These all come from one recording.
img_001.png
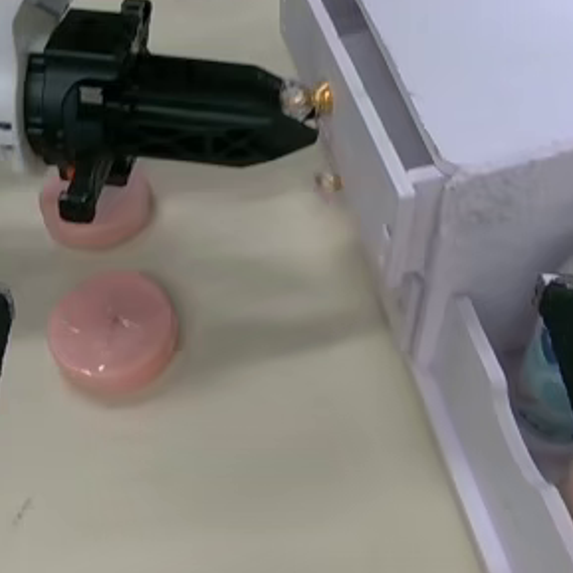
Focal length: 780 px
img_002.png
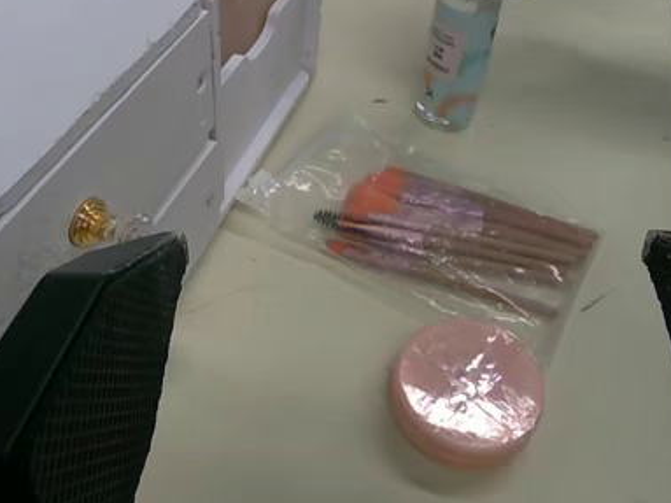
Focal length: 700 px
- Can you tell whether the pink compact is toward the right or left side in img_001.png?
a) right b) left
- b
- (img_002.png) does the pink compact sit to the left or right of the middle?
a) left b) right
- b
